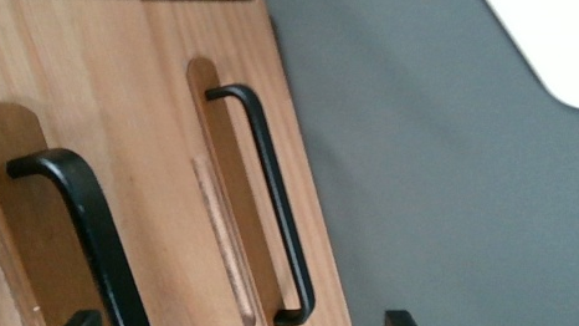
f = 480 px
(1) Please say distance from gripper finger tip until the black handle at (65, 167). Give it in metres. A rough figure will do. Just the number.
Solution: 0.08
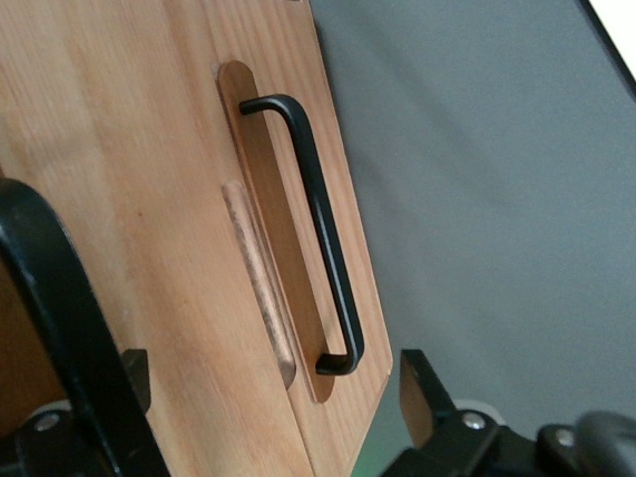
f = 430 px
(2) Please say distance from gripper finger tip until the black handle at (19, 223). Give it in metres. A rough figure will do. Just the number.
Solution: 0.10
